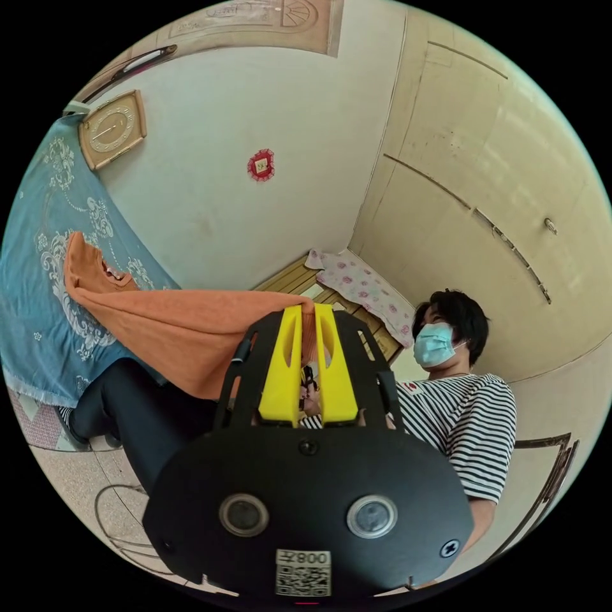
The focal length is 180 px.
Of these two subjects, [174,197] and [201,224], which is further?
[201,224]

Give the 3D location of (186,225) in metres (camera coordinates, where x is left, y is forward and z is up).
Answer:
(1.030, 1.204, 0.714)

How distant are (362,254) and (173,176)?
3.258 meters

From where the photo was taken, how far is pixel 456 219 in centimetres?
165.3

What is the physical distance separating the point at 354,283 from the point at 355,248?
1.297 metres

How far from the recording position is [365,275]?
2618mm

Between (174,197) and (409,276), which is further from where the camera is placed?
(409,276)

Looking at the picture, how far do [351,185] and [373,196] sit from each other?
515mm

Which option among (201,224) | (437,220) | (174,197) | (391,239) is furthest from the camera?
(391,239)

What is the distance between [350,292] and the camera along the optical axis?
2.431 metres

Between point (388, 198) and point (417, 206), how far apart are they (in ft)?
1.630

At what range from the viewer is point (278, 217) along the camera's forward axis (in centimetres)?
187.1

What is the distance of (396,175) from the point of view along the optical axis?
1.948 m

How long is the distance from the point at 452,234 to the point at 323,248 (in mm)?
2059

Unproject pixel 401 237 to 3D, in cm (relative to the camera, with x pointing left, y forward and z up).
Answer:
(-148.9, 247.9, 116.0)

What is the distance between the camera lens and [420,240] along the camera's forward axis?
7.355 feet

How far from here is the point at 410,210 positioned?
2111 mm

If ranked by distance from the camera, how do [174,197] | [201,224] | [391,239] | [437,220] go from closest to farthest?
[174,197], [201,224], [437,220], [391,239]

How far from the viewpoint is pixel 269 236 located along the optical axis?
6.563 ft

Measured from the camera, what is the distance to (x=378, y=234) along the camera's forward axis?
2.817m

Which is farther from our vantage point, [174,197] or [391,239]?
[391,239]

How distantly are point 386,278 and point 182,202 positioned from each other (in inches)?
129.96

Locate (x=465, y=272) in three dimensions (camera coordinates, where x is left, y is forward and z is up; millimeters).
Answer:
(-2197, 1896, 532)
